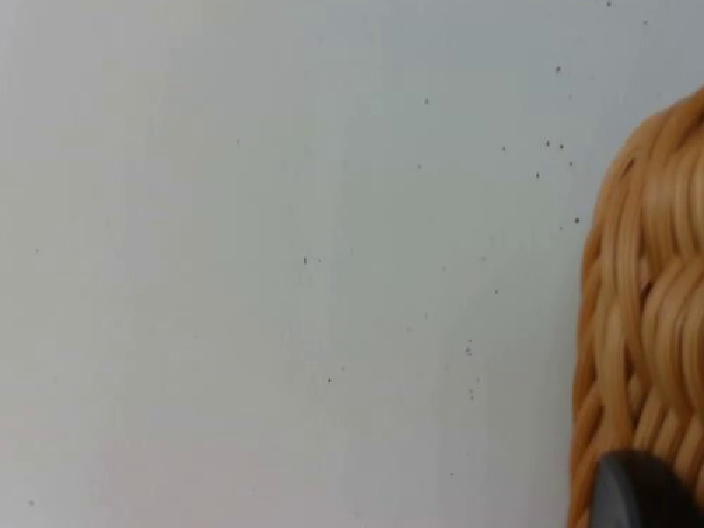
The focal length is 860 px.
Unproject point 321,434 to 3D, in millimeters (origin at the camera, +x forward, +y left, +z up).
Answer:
(193, 7, -38)

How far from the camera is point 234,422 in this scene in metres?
0.185

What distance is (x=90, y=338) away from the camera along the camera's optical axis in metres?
0.176

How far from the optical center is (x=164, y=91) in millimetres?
181

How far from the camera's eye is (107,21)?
0.177 metres

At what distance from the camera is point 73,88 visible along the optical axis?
0.573 feet

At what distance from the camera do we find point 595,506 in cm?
11.7

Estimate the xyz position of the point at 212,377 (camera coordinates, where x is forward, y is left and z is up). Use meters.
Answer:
(0.184, 0.030, -0.024)

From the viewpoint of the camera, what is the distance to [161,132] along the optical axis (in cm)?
18.0

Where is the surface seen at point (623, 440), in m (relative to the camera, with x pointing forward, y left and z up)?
(0.136, -0.043, -0.028)

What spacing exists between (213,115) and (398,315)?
0.061 meters

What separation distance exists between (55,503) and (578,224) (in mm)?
137

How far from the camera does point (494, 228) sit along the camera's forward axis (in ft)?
0.686

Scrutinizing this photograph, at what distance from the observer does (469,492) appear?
207mm

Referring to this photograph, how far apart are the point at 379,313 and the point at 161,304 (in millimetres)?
49

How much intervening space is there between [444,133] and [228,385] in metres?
0.078

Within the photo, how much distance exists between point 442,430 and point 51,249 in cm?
9.7

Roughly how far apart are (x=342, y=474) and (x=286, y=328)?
0.118 ft
